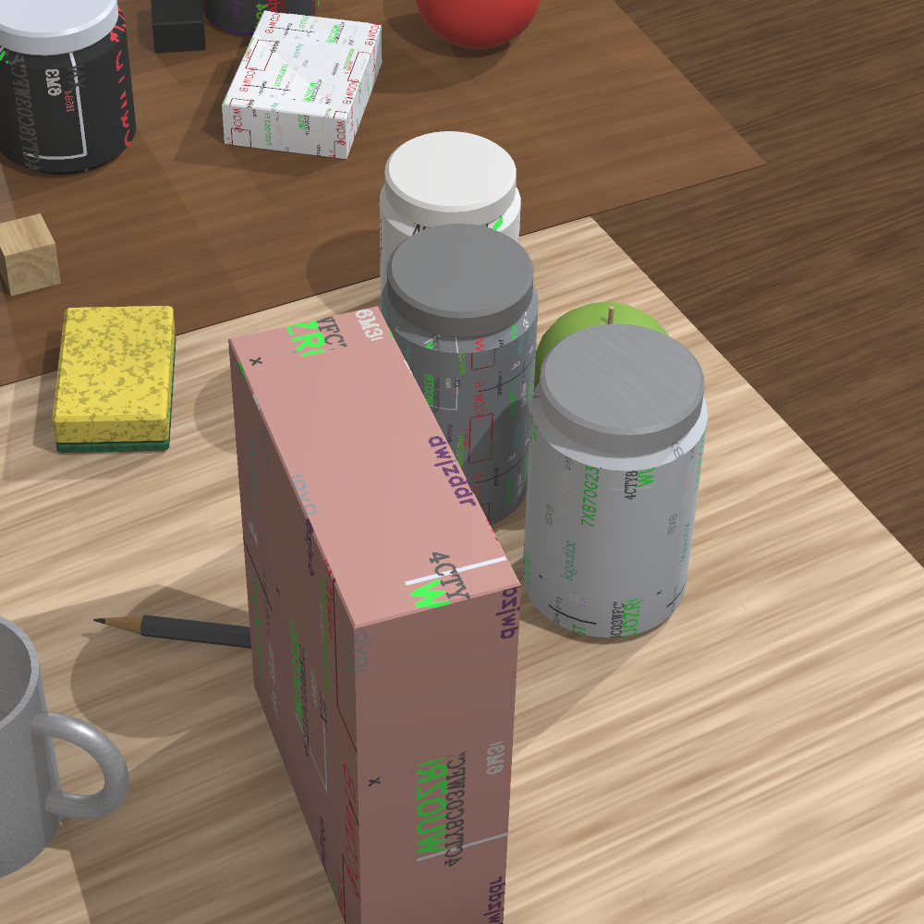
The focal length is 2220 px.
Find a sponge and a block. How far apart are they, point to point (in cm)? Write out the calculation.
Sponge: at (115, 380), depth ~ 110.5 cm
Block: at (28, 255), depth ~ 117.3 cm
Gap across the image ~ 8.9 cm
Depth gap = 117.3 - 110.5 = 6.8 cm
Straight-line distance = sqrt(gap across the image**2 + depth gap**2) = sqrt(8.9**2 + 6.8**2) = 11.2 cm
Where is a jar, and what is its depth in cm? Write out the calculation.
Pixel: (613, 480)
Edges: (606, 637), (624, 324)
Span in the image = sqrt((624 - 606)**2 + (637 - 324)**2) = 314 px
Physical span ~ 14.5 cm
Depth = focal length * physical span / span in the image = 2220 * 14.5 / 314 = 102.5 cm
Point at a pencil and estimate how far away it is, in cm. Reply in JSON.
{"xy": [183, 629], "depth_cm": 101.0}
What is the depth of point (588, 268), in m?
1.21
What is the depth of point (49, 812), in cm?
92.7
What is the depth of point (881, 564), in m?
1.06
